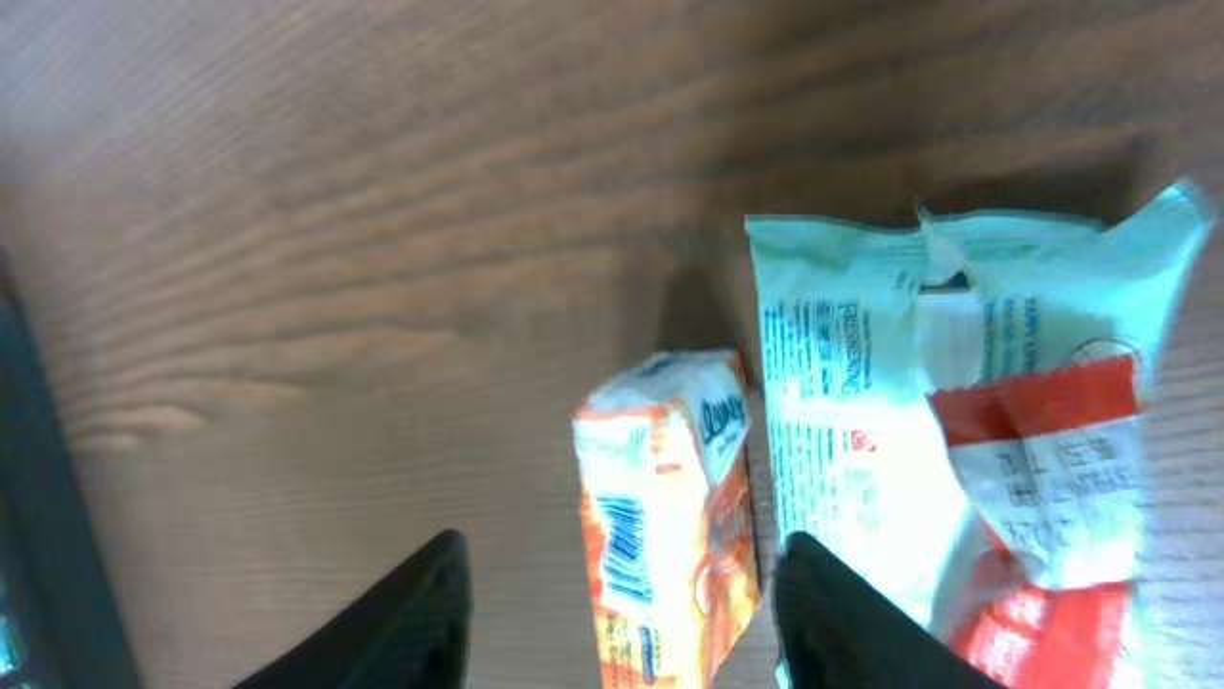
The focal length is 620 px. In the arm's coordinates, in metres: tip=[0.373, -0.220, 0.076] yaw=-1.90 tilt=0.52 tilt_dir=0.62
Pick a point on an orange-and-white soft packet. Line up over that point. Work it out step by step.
Orange-and-white soft packet: at (660, 422)
Going straight down, the gripper lands at: (681, 491)
Error right in the picture ≈ -0.003 m
Error up in the picture ≈ 0.015 m
Picture right, in the arm's axes = (cos(yaw), sin(yaw)) = (cos(-1.90), sin(-1.90)) = (-0.323, -0.946)
Picture up, in the arm's axes = (-sin(yaw), cos(yaw)) = (0.946, -0.323)
Move = error right · picture right + error up · picture up = -0.003 · (-0.323, -0.946) + 0.015 · (0.946, -0.323) = (0.015, -0.002) m
New position = tip + move = (0.373, -0.220) + (0.015, -0.002) = (0.388, -0.222) m
Distance to move = √(0.015² + (-0.002)²) = 0.015 m
Lined up before the move (within 0.02 m)? 0.015 < 0.02, so yes
